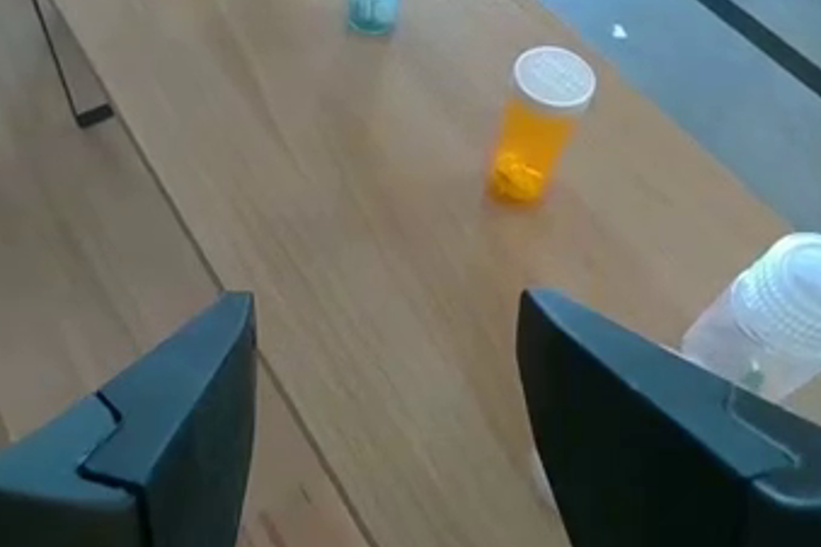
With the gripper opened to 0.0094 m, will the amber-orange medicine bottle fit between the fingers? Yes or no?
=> no
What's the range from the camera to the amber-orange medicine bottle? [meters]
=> Roughly 0.255 m from the viewpoint.
